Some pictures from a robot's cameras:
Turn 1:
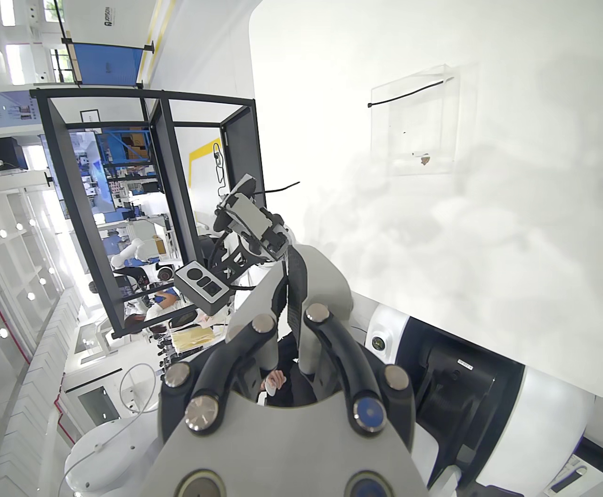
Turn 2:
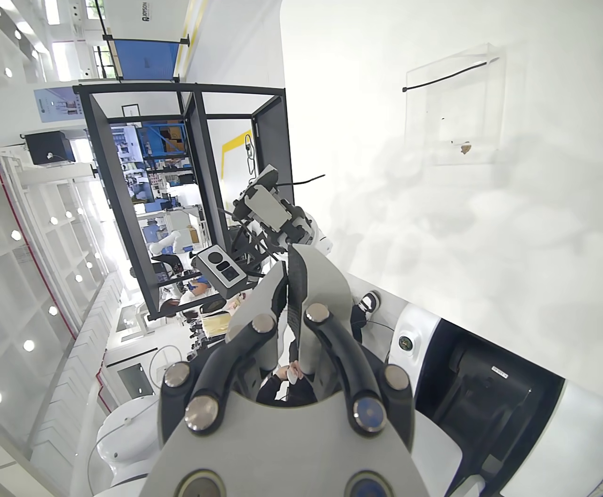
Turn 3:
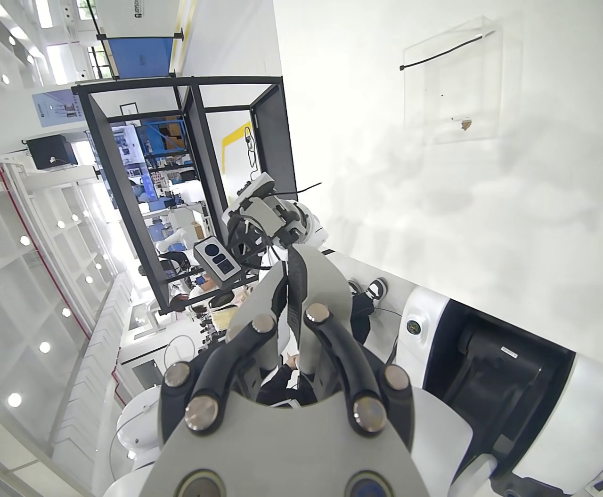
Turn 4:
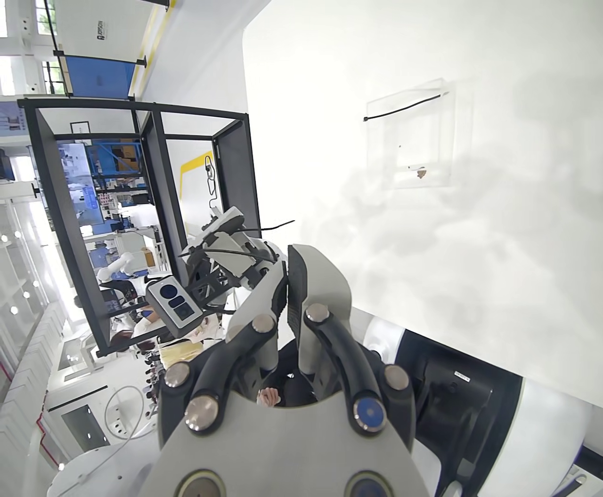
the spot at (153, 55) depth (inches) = 108.2
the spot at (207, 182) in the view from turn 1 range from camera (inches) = 99.1
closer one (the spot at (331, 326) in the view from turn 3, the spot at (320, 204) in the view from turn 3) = spot at (331, 326) in the view from turn 3
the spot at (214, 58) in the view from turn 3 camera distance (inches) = 90.6
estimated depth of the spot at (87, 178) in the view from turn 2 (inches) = 159.9
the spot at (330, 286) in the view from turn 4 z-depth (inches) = 3.7
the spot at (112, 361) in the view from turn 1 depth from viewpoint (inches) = 147.6
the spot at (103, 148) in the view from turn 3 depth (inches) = 26.4
